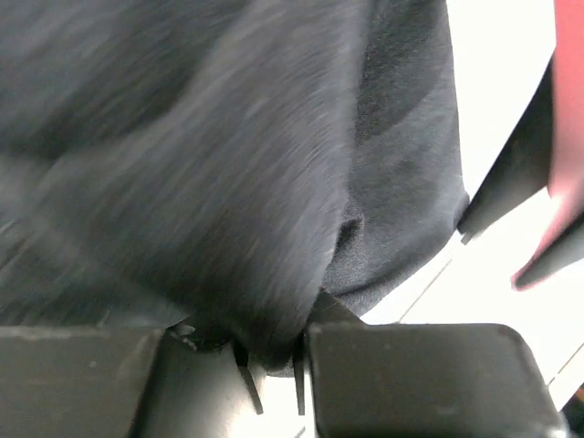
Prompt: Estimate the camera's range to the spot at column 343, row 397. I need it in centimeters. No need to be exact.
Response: 3 cm

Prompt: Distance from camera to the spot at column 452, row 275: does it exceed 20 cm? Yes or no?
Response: Yes

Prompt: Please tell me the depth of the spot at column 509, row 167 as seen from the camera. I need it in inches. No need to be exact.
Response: 4 in

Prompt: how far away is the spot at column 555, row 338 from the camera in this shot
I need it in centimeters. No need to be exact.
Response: 55 cm

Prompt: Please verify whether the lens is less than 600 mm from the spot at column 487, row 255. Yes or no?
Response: Yes

